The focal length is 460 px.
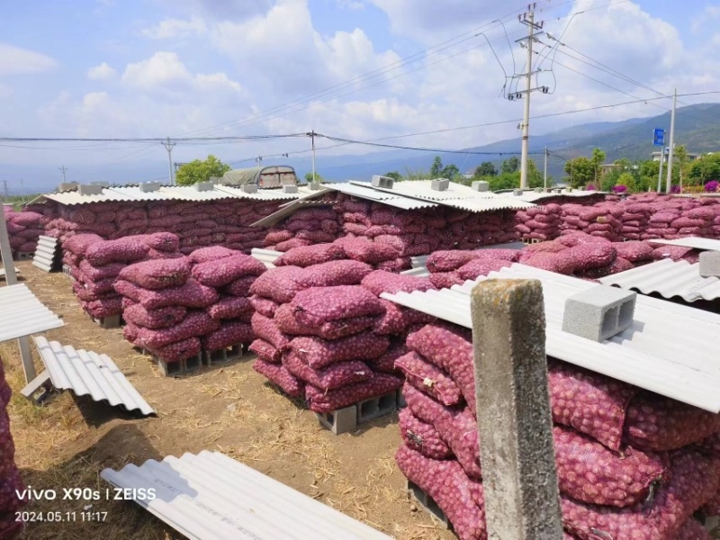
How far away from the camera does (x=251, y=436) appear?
15.9 ft

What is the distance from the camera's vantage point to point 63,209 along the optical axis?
12.6m

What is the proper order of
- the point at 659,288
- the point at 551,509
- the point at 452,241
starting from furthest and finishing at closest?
the point at 452,241, the point at 659,288, the point at 551,509

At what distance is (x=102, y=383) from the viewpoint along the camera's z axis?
16.3 feet

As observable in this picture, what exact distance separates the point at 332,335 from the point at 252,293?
95.7 inches

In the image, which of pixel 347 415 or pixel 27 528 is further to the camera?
pixel 347 415

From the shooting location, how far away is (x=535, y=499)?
123 cm

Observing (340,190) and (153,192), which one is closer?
(340,190)

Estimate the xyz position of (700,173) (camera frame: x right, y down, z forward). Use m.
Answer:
(30.21, -8.58, 40.38)

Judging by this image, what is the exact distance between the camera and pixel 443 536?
133 inches

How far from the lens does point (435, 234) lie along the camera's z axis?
392 inches

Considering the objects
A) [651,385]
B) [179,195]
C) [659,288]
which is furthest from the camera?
[179,195]

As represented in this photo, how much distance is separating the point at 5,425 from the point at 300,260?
13.6ft

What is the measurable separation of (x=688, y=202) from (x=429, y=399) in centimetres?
1744

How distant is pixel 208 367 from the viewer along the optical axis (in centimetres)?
658

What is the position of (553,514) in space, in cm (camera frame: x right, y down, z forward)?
(54, 68, 126)

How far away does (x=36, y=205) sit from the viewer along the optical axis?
16531 mm

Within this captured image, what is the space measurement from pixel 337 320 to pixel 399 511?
1.81m

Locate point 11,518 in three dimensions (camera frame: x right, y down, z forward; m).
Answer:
(-2.16, 1.54, 2.82)

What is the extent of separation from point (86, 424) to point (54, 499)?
51.6 inches

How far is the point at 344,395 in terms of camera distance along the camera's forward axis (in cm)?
474

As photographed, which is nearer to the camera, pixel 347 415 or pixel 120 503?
pixel 120 503

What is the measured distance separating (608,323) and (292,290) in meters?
3.29
